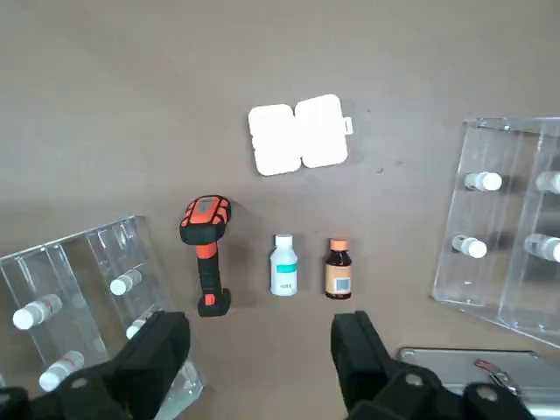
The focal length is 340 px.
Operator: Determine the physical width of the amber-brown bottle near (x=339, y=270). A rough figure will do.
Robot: 45 mm
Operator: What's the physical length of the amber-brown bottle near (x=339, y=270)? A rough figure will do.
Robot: 99 mm
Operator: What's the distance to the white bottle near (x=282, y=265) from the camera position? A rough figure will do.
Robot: 558 mm
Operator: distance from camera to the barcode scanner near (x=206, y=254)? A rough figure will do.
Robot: 505 mm
